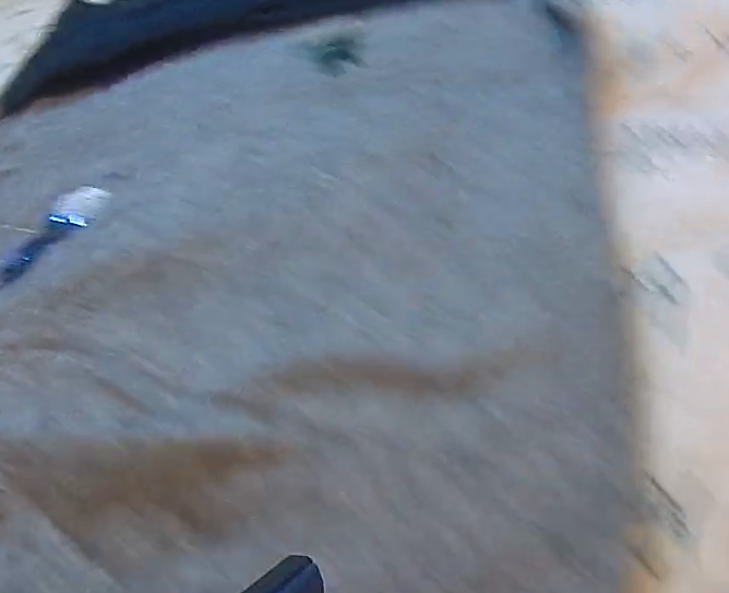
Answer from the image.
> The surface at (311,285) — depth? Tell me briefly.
The surface at (311,285) appears at a camera distance of 0.263 m.
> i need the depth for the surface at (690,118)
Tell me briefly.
The z-distance from the camera to the surface at (690,118) is 0.257 m.
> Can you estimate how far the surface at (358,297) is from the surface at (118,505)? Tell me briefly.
The Euclidean distance from the surface at (118,505) to the surface at (358,297) measures 0.095 m.
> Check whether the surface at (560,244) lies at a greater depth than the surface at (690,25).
No.
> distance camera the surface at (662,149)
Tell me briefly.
Measured from the camera, the surface at (662,149) is 0.250 m away.
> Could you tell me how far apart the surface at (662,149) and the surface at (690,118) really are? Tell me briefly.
The straight-line distance between the surface at (662,149) and the surface at (690,118) is 0.020 m.
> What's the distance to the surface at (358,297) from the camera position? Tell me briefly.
The estimated depth of the surface at (358,297) from the camera is 0.250 m.
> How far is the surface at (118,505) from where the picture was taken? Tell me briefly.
Measured from the camera, the surface at (118,505) is 0.222 m away.
